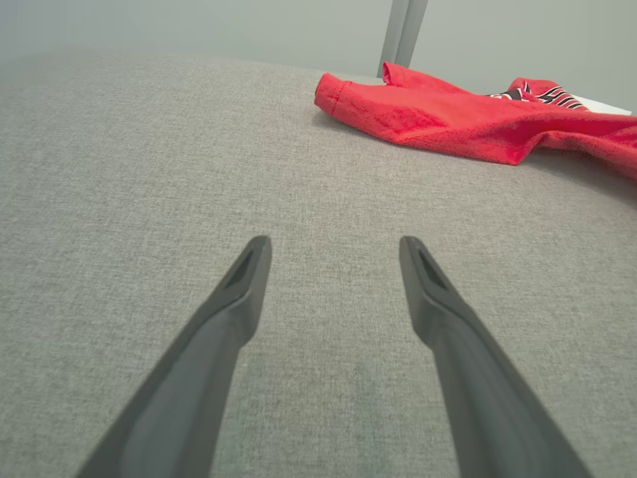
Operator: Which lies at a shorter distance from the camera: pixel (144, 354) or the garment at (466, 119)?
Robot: Pixel (144, 354).
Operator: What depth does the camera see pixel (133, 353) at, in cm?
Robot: 14.0 centimetres.
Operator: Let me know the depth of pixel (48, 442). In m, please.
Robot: 0.119 metres.
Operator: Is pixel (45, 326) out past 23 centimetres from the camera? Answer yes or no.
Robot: No.
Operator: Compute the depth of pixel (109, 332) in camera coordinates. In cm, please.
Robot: 14.4 centimetres.
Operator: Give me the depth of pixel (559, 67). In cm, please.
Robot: 68.4 centimetres.
